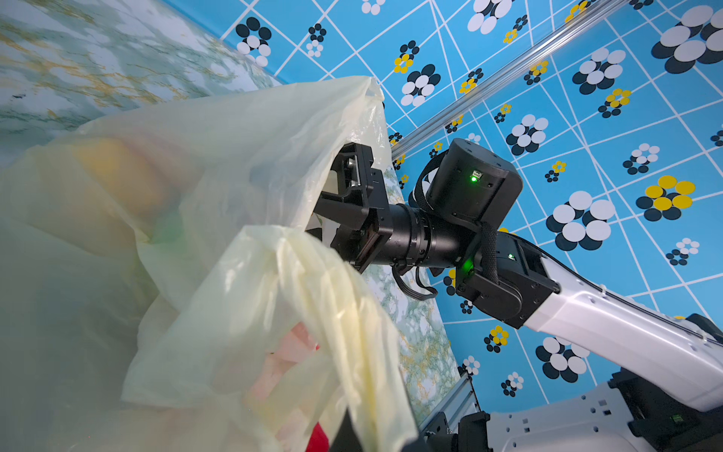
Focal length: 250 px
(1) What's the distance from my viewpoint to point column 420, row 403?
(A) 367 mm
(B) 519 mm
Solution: (B)
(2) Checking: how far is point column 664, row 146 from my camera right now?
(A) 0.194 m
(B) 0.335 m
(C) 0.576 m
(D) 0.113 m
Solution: (C)
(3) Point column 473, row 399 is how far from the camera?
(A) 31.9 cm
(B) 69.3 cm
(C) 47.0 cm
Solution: (B)
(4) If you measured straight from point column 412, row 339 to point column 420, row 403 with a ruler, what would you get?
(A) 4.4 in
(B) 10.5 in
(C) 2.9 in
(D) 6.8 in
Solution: (A)
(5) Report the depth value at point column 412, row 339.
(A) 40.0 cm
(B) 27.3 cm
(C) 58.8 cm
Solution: (C)
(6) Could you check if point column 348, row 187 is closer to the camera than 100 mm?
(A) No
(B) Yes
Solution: (A)
